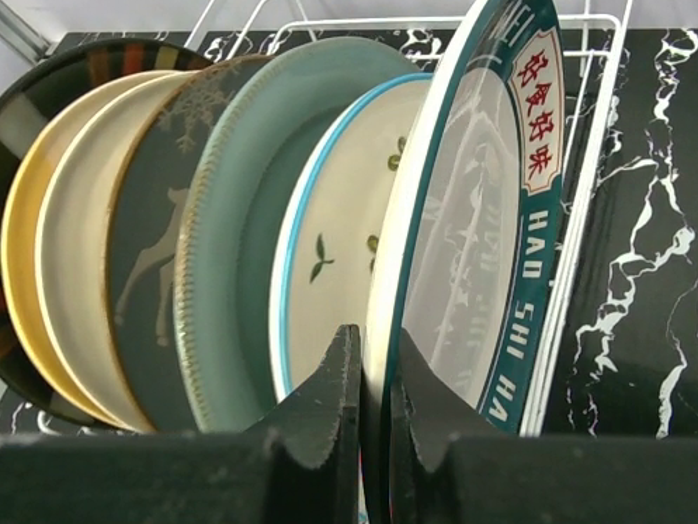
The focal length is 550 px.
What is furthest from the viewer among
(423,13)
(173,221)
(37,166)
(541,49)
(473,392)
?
(423,13)

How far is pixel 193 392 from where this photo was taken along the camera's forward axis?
0.609ft

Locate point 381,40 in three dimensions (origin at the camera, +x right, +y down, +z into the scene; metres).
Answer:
(0.031, -0.210, 0.522)

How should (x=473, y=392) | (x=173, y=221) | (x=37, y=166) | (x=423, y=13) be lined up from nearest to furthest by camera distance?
(x=473, y=392) < (x=173, y=221) < (x=37, y=166) < (x=423, y=13)

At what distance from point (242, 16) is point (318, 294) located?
18.75 inches

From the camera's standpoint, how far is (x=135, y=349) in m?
0.220

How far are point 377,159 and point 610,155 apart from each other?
232mm

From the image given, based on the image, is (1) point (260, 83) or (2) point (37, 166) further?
(2) point (37, 166)

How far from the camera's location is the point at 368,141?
22.2 centimetres

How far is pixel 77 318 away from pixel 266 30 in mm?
435

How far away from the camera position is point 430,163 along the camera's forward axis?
110mm

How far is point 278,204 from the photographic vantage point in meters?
0.209

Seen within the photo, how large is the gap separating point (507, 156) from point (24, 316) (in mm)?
225

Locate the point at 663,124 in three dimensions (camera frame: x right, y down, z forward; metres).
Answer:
(0.224, -0.098, 0.377)

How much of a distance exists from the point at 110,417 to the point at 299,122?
17.8 cm

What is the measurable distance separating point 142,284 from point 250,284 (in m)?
0.053

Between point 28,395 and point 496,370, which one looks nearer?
point 496,370

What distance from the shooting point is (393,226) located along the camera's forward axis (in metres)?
0.107

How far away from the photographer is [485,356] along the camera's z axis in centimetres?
22.4

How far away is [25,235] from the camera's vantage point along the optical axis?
25.6 centimetres

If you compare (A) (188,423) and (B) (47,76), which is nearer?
(A) (188,423)

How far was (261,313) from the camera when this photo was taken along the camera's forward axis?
0.662 ft

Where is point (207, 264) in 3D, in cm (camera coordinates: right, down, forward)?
(-4.7, 0.1, 18.6)
